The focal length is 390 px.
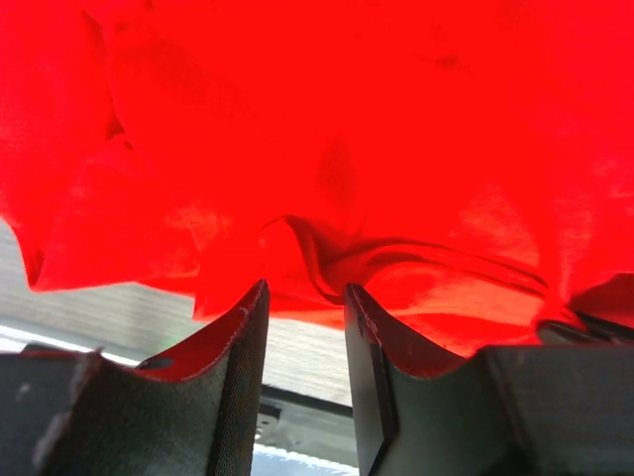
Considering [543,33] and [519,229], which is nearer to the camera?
[543,33]

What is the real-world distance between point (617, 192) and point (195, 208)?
0.141 m

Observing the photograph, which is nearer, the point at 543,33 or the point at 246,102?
the point at 543,33

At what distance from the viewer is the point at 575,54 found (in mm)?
99

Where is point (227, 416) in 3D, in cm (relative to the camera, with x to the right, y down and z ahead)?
(-1.6, 3.1, 6.8)

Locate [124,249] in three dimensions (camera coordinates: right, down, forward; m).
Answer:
(-0.082, 0.004, 0.164)

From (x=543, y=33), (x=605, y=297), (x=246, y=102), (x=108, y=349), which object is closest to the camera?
(x=543, y=33)

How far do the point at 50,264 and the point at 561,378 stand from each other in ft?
0.616

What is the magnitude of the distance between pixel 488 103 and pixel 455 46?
2.0cm

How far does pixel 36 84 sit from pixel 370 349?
13.6cm

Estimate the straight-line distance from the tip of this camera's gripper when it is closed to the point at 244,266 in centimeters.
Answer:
3.1

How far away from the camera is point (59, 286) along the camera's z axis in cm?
17.0

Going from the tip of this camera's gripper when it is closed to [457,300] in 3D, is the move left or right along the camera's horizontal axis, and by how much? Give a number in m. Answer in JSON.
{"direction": "right", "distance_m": 0.061}

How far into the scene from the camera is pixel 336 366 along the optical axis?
0.819ft

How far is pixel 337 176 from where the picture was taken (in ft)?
0.443

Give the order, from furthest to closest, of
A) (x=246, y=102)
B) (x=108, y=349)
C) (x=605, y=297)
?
(x=108, y=349), (x=605, y=297), (x=246, y=102)

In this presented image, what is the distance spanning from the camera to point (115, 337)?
0.863ft

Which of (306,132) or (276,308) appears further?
(276,308)

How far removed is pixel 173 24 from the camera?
0.108 metres

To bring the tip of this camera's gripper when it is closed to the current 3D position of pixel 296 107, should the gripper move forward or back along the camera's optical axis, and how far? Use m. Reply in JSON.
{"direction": "back", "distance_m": 0.028}

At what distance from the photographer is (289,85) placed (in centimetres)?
11.7

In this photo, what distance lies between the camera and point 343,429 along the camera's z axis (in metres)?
0.316

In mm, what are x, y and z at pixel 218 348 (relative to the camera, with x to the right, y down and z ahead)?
(-21, 23, 82)

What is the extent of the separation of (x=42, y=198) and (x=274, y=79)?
11.7 cm

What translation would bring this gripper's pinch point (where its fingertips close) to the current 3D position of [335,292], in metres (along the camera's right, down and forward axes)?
(0.010, 0.002, 0.005)

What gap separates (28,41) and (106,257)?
0.083 meters

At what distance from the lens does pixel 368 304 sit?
0.115 m
